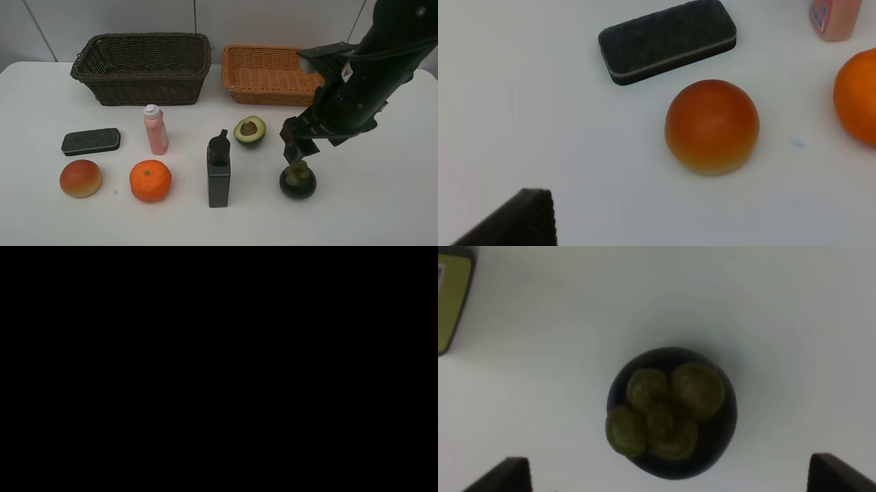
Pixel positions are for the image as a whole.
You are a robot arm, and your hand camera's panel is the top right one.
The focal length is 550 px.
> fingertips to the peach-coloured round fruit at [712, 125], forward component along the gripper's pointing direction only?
195 millimeters.
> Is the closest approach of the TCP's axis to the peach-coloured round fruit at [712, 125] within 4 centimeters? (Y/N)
N.
